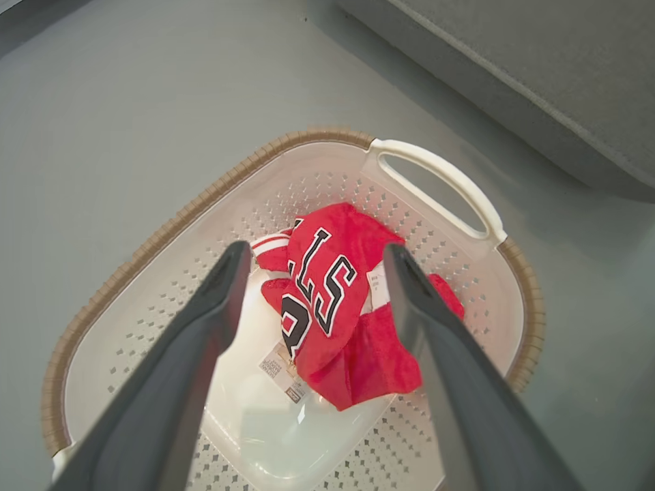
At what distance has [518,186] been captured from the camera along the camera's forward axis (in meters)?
0.424

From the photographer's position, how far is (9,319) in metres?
0.349

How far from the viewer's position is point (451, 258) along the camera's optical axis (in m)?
0.285

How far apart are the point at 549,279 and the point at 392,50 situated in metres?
0.375

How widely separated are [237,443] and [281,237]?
202 mm

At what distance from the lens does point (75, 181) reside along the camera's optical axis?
40.1cm

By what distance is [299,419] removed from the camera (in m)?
0.328

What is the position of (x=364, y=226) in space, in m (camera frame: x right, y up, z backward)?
(0.035, 0.018, -0.319)

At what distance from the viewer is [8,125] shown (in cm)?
42.2

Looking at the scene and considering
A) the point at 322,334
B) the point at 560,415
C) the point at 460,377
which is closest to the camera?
the point at 460,377

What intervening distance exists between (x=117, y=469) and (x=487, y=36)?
0.391m

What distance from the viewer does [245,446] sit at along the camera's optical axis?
12.46 inches

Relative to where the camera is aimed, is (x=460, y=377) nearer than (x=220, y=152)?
Yes

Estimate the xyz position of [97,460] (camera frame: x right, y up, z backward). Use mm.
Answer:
(-36, -34, -49)

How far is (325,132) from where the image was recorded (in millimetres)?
256

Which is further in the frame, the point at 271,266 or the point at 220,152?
the point at 220,152

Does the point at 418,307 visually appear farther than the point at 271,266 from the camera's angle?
No

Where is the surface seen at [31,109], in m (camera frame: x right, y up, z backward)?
(-0.424, 0.195, -0.431)

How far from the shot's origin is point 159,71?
457 mm

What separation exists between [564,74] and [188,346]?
354mm

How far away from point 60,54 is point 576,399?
32.19 inches

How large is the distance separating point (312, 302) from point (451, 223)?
129 mm

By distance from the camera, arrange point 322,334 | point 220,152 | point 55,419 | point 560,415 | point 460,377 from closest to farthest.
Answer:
point 460,377 < point 55,419 < point 322,334 < point 560,415 < point 220,152
